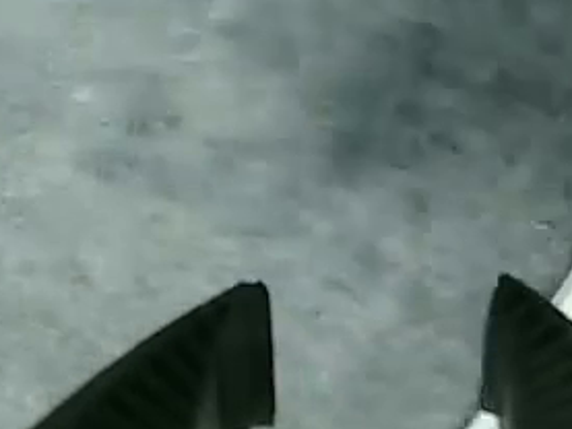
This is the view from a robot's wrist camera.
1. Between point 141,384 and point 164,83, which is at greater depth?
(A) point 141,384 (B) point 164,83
B
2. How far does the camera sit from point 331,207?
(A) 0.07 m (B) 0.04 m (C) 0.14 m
C
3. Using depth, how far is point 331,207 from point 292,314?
0.02 m
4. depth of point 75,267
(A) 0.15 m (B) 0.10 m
A
